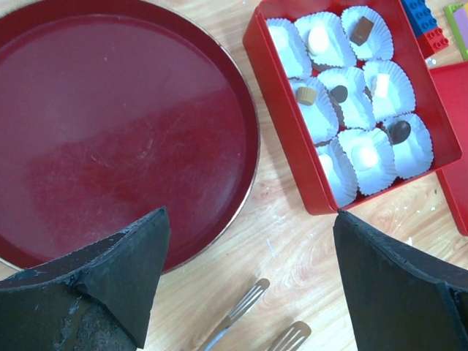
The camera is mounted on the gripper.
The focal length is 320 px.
Query: Mirror this picture across its horizontal midline: is the white crinkled paper cup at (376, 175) now left or right of centre?
Result: right
Query: Does hugging the right side of the frame give more or less clearance from the white crinkled paper cup than hugging the left side?
Result: less
